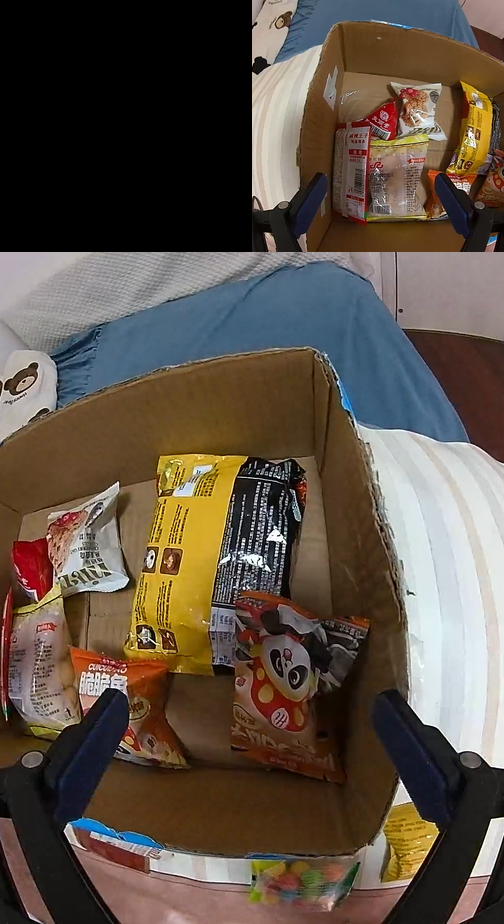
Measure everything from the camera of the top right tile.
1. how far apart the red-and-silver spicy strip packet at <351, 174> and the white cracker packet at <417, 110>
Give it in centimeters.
12.0
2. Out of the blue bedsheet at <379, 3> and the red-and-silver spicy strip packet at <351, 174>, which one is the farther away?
blue bedsheet
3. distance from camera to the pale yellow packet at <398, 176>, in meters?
0.179
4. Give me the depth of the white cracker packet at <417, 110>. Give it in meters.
0.199
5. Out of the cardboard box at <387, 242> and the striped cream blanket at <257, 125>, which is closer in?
cardboard box
